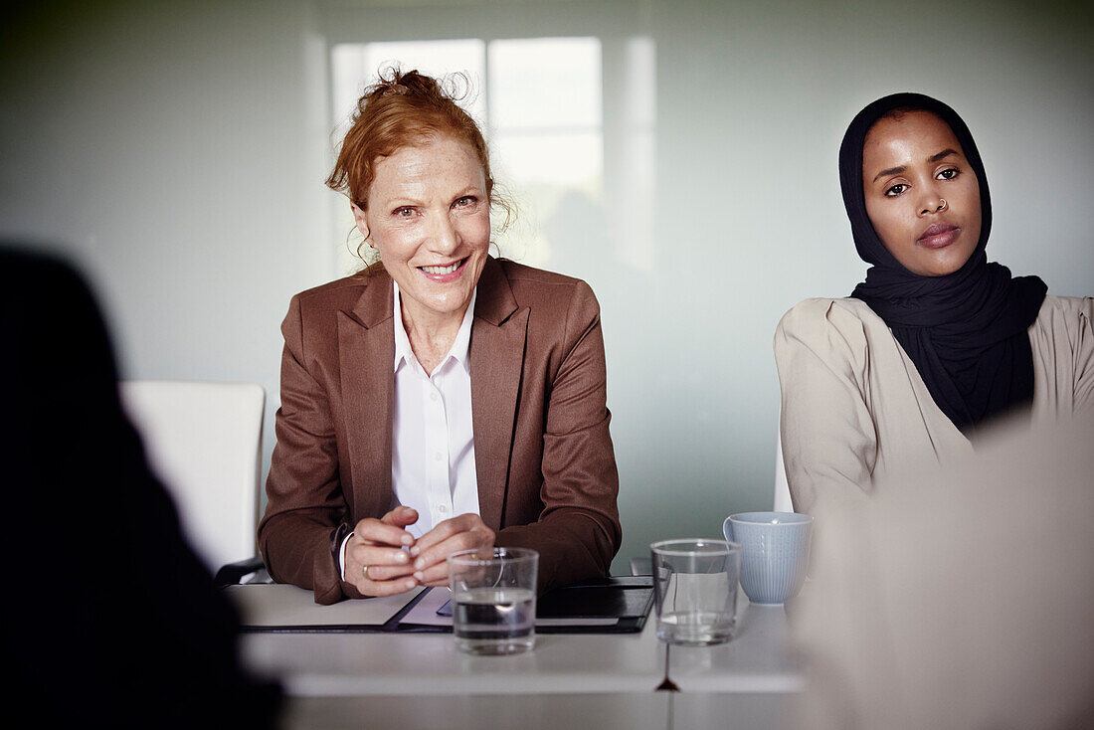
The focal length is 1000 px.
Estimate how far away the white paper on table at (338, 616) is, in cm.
116.6
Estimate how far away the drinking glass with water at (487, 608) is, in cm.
97.6
